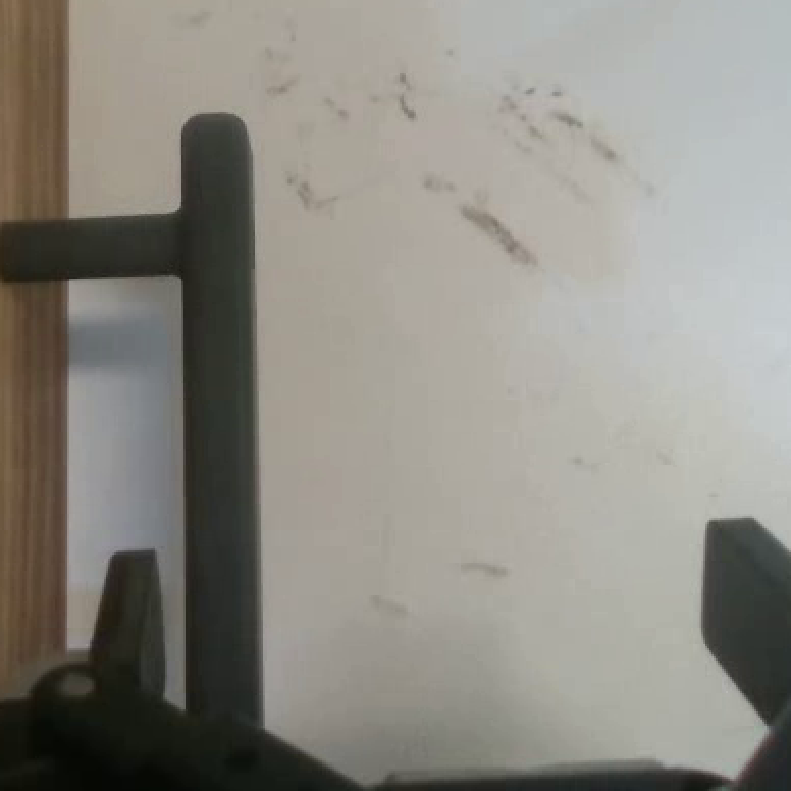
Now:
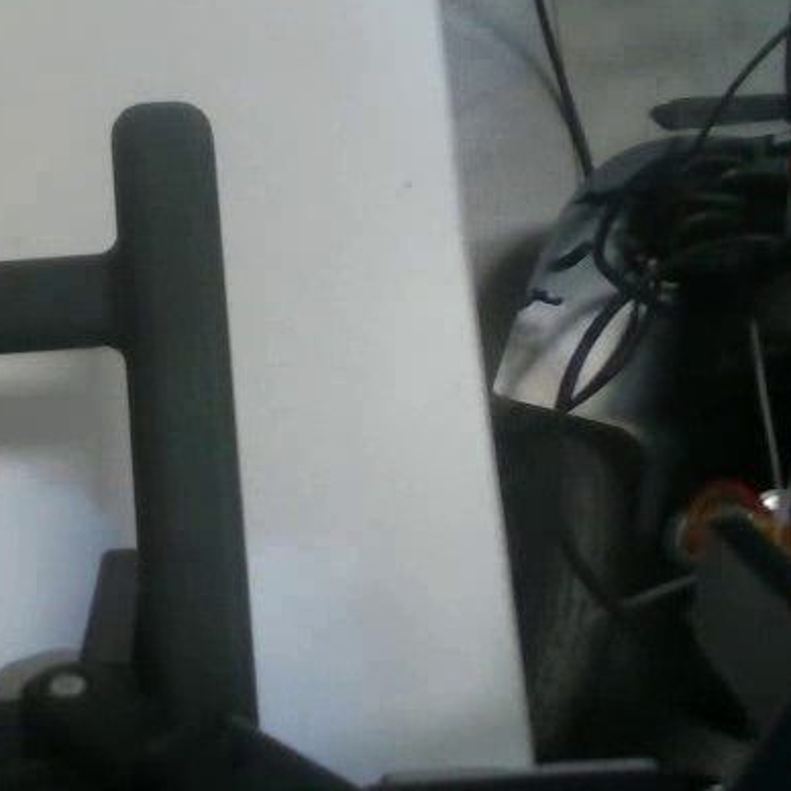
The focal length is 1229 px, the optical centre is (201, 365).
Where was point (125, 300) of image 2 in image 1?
moved
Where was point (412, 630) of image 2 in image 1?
out of view
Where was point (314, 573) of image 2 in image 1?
out of view
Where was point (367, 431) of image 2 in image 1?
out of view
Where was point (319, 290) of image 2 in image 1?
out of view
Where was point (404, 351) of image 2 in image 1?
out of view
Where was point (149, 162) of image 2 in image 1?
moved
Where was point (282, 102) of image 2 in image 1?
out of view
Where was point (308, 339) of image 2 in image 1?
out of view
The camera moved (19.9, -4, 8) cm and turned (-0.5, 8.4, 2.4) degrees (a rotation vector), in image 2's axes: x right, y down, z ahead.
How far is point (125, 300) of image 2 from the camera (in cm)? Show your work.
Match in image 1: it moved, so can't triangulate
Depth: about 15.2 cm
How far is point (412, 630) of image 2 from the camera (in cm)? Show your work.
Match in image 1: out of view, so can't triangulate
Depth: about 23.0 cm
